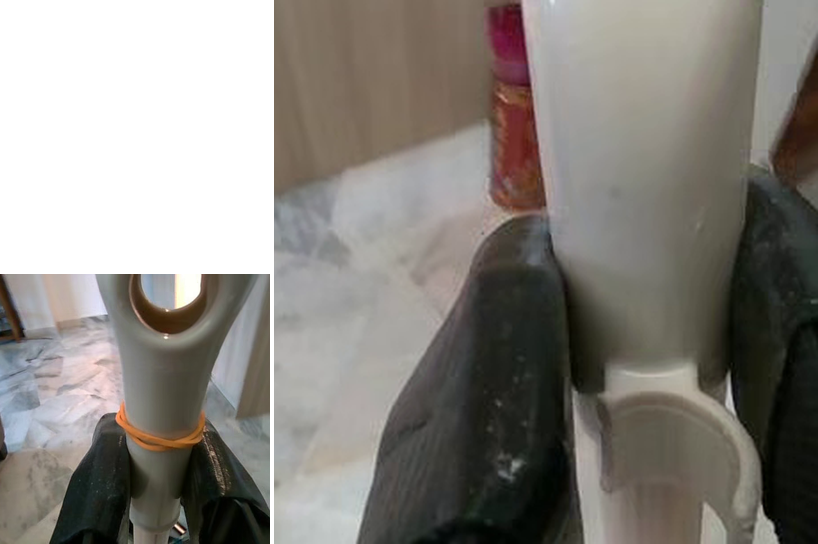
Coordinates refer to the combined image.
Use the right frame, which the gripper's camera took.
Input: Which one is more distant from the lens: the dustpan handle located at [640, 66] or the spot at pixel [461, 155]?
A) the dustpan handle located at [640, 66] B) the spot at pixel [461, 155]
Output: B
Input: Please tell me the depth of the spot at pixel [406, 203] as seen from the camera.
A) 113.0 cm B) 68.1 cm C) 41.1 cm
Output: A
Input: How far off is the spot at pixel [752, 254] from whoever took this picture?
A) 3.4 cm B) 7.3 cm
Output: B
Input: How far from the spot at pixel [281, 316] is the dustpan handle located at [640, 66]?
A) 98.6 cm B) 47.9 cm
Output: A
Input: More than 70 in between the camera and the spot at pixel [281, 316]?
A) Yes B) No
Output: B
